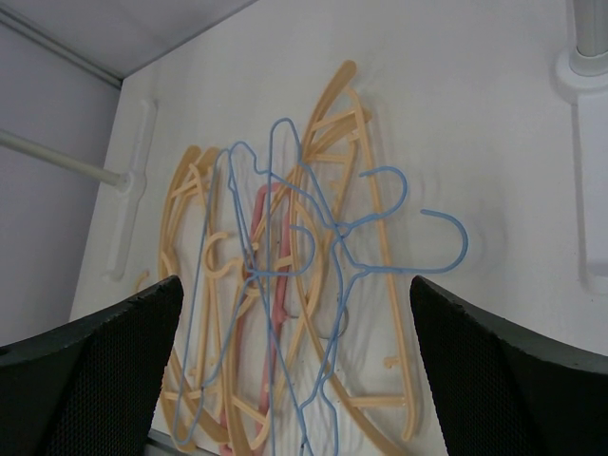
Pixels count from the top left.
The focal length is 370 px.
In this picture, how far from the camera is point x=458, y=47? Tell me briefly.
Relative to the camera, point x=458, y=47 sits at a depth of 0.40 m.

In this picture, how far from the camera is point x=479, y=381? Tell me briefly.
Relative to the camera, point x=479, y=381 sits at a depth of 0.09 m.

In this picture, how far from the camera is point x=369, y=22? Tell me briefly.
Relative to the camera, point x=369, y=22 sits at a depth of 0.48 m.

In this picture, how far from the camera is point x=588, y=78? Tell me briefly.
Relative to the camera, point x=588, y=78 sits at a depth of 0.29 m.

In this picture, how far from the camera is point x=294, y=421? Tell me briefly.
Relative to the camera, point x=294, y=421 sits at a depth of 0.40 m.

